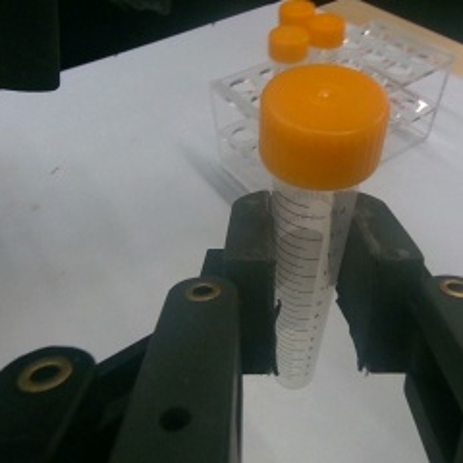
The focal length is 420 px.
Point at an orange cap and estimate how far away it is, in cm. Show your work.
Location: (288, 37)
Edge pixels: (269, 44), (307, 44)
Span in pixels = 307 - 269 = 38 px
Actual span ≈ 1.9 cm
Depth = focal length * actual span / span in pixels = 420 * 1.9 / 38 = 21.0 cm
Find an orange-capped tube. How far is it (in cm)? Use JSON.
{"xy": [325, 105], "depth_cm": 6.4}
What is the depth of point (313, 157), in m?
0.06
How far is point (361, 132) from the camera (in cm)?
6.3
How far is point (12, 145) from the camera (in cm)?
35.0
